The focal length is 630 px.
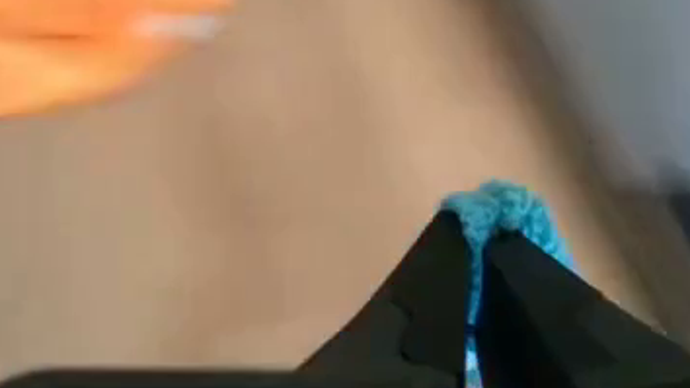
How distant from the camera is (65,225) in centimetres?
41.7

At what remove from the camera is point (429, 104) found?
0.442 meters

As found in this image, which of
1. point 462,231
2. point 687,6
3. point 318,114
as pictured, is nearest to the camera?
point 462,231

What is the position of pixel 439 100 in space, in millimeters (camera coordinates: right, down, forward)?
(68, -67, 443)

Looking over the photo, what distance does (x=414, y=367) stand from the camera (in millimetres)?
61

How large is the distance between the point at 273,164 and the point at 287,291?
85mm

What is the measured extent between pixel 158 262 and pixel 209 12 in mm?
187

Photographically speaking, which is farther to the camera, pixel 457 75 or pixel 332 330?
pixel 457 75

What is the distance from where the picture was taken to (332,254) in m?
0.408

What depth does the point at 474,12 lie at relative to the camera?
467 mm

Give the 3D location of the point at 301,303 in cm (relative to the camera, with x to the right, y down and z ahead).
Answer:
(-2.6, 6.6, 39.8)

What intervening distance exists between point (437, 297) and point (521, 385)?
14 mm

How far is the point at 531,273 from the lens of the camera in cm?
8.3

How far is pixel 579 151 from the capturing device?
0.424 m

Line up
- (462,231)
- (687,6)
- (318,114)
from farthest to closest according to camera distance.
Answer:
(687,6)
(318,114)
(462,231)

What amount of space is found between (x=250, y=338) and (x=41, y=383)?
0.365 meters

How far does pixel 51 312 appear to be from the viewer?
399 millimetres

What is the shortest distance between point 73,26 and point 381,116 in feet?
0.748

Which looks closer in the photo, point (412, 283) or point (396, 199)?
point (412, 283)

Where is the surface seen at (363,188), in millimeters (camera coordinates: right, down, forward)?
(13, -4, 422)

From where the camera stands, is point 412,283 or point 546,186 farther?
point 546,186

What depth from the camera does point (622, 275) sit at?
392 millimetres
